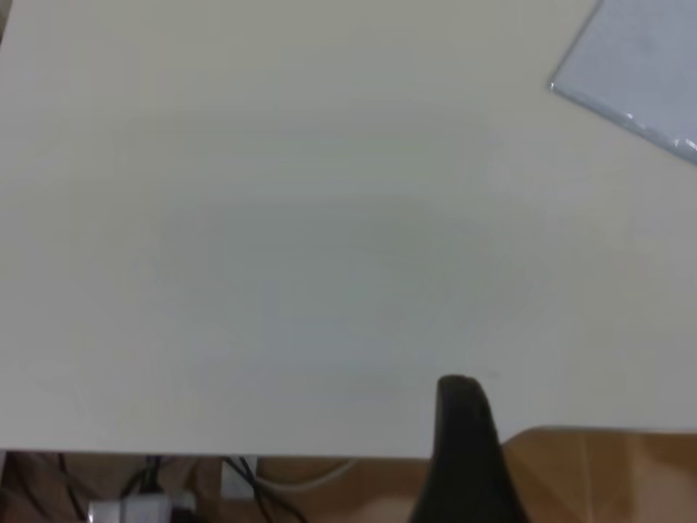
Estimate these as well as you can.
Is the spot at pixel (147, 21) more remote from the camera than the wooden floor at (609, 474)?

No.

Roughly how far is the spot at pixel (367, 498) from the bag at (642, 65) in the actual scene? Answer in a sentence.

A straight line from the spot at pixel (367, 498) to the bag at (642, 65) would be 91.5 cm long.

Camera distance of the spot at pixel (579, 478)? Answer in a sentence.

The range from the camera to the spot at pixel (579, 478) is 128.2 cm.

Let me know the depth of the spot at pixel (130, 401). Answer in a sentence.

The range from the camera to the spot at pixel (130, 401) is 46.6 cm.

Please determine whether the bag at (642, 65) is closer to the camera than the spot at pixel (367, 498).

Yes.

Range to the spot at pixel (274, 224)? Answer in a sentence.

Seen from the camera, the spot at pixel (274, 224) lies at a depth of 51.5 cm.

